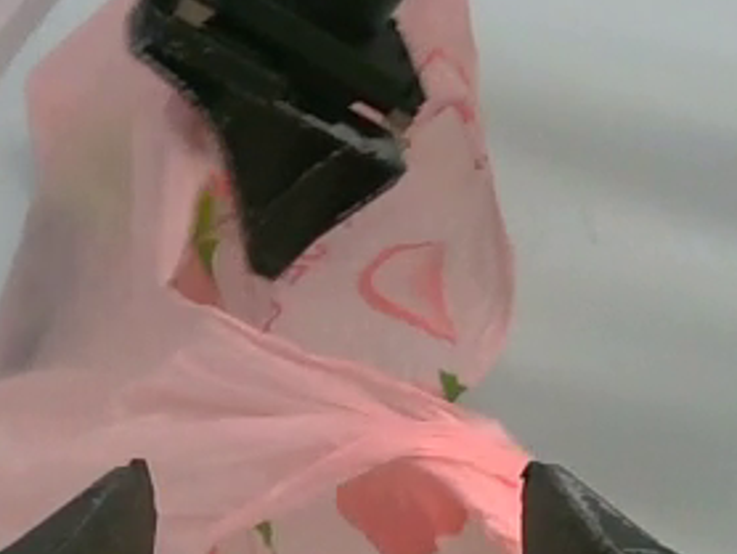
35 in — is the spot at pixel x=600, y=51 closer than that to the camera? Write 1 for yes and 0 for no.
1
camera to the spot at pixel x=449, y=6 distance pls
The depth is 414 mm.
